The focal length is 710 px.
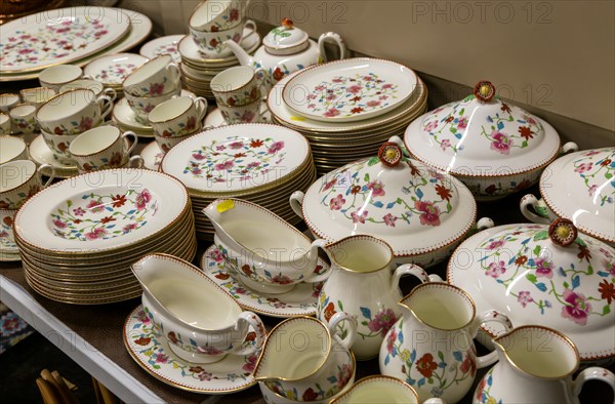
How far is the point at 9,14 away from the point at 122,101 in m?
0.89

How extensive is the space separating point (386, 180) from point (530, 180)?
0.30 metres

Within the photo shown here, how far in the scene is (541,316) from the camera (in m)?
0.98

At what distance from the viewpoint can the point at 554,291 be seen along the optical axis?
0.99 meters

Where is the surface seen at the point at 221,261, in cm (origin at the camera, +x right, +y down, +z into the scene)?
(-16, 11, 129)

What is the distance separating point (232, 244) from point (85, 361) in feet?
1.03

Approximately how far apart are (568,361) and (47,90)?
148 cm

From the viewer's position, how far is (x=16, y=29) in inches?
91.0

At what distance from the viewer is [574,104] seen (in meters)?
1.42

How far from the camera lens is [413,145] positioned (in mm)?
1375

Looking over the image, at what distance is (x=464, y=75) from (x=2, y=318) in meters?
1.84

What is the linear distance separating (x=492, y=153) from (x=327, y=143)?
0.35 meters

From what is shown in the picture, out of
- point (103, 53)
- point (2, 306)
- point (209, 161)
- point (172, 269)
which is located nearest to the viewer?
point (172, 269)

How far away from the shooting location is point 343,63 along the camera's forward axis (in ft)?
5.69

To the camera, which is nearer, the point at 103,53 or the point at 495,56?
the point at 495,56

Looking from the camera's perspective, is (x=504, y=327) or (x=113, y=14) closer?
(x=504, y=327)

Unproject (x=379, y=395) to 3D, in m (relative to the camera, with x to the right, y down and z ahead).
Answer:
(0.09, 0.25, 0.90)

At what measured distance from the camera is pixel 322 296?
1.07 m

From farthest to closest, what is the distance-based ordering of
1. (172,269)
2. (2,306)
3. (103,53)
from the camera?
(2,306) > (103,53) > (172,269)

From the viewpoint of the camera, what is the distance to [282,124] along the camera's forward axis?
155cm

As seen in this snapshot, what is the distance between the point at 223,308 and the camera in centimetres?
115

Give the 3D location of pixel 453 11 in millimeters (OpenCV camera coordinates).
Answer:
(316, -411, 1533)

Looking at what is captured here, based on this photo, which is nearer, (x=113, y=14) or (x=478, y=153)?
(x=478, y=153)
